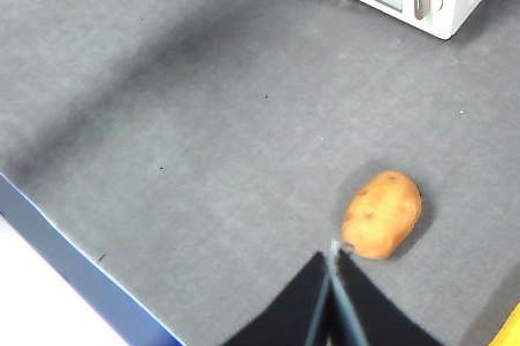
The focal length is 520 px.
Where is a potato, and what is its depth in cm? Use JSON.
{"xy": [383, 212], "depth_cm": 47.1}
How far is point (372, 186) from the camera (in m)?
0.49
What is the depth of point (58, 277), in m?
0.52
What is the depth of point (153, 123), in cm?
60.2
